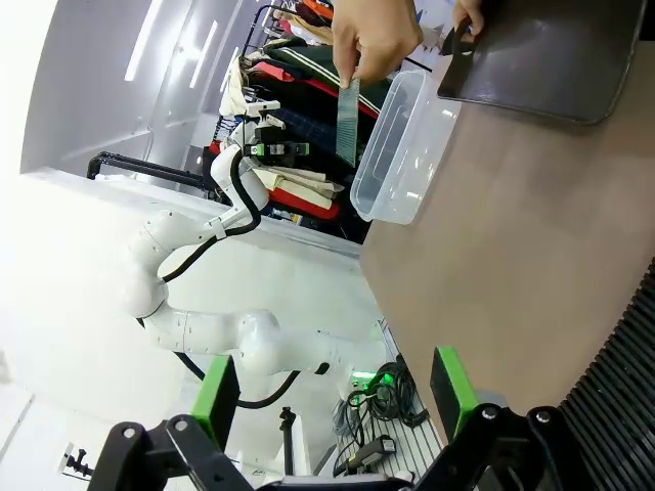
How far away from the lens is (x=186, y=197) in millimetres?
2159

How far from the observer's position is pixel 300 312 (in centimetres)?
209.0

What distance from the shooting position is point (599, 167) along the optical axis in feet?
1.078

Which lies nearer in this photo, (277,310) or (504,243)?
(504,243)

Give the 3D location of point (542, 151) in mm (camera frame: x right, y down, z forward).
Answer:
(291, -138, 428)

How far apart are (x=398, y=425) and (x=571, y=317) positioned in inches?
23.70

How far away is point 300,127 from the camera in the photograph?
176.8 cm

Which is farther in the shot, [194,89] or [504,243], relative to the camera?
[194,89]

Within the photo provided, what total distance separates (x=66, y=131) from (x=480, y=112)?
2540 millimetres

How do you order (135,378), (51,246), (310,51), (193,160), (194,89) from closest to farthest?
(310,51), (51,246), (135,378), (194,89), (193,160)

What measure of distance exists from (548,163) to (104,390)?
287.8cm

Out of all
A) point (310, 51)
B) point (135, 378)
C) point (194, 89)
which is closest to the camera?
point (310, 51)

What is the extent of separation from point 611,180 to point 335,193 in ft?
5.887

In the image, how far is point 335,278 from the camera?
206.0cm

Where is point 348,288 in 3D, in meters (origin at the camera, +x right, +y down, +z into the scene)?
(0.115, 0.202, 2.091)

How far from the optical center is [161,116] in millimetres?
4002

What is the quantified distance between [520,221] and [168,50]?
4.094 meters

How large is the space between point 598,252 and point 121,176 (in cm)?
243.7

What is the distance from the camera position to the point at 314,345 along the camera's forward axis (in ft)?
3.066

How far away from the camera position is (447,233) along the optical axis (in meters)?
0.622

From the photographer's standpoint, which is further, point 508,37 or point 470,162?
point 470,162

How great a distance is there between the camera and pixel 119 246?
72.11 inches

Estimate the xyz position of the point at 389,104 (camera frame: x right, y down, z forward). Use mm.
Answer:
(143, -349, 810)
